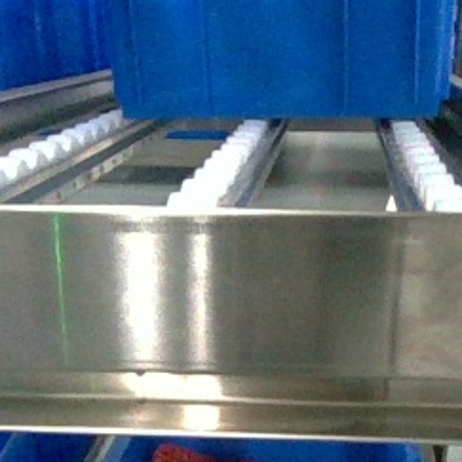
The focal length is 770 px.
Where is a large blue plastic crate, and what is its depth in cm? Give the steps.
Location: (305, 19)
Opposite edges: (105, 30), (452, 17)
Size in pixels = √((452 − 105)² + (30 − 17)²) = 347 px
Actual size ≈ 33.3 cm
Distance from the camera = focal length × actual size / size in pixels = 770 × 33.3 / 347 = 73.9 cm
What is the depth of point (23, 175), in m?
0.540
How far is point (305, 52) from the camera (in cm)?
72.8
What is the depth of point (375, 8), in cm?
70.6
